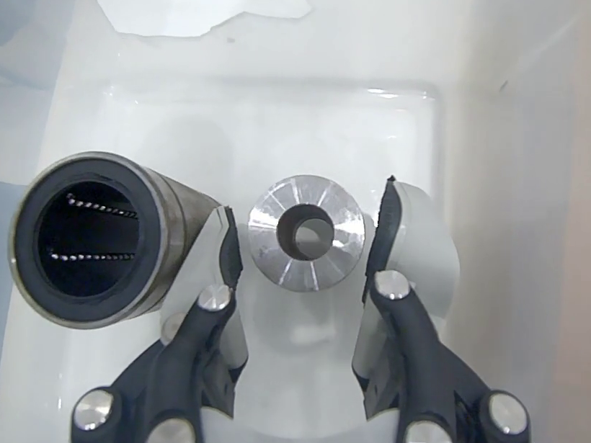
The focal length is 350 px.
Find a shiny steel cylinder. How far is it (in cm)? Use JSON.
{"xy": [104, 232], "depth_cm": 11.9}
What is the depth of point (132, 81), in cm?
17.8
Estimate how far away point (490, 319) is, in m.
0.114
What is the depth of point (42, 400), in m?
0.162
